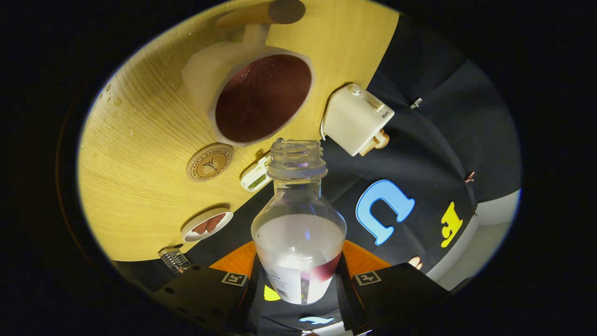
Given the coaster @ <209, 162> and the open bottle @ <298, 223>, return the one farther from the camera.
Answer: coaster
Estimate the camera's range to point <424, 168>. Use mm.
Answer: 707
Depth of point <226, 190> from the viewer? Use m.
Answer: 0.357
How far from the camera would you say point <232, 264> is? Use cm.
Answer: 8.1
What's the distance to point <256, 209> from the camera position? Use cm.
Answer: 64.7
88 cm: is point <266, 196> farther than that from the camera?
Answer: Nope
